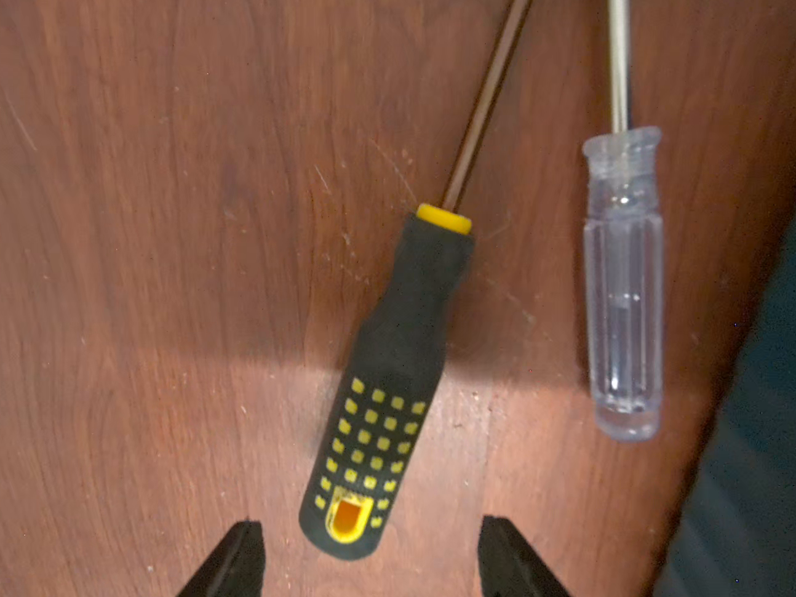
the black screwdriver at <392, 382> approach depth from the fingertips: 0.02 meters
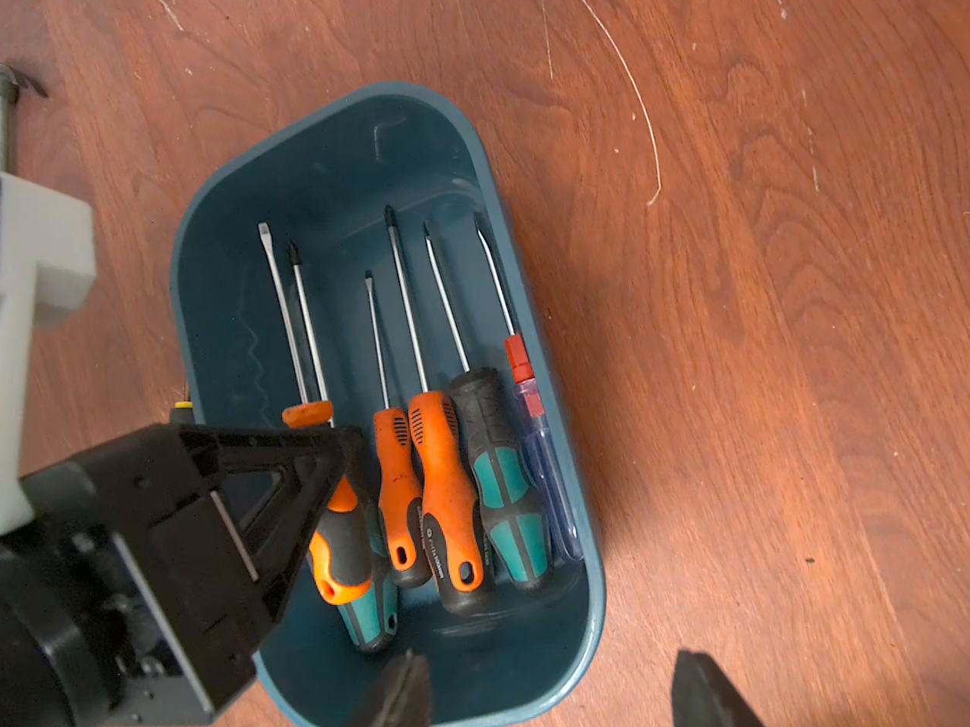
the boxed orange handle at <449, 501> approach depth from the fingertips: 0.13 meters
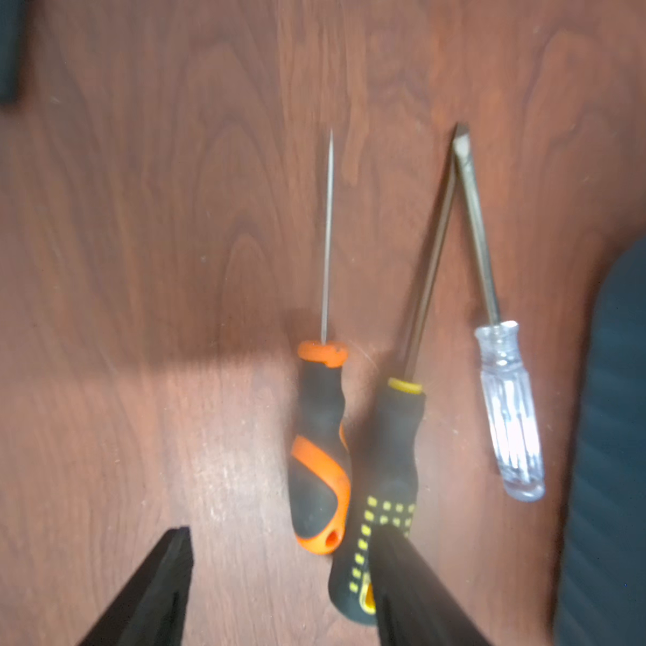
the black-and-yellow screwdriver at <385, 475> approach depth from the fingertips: 0.04 meters
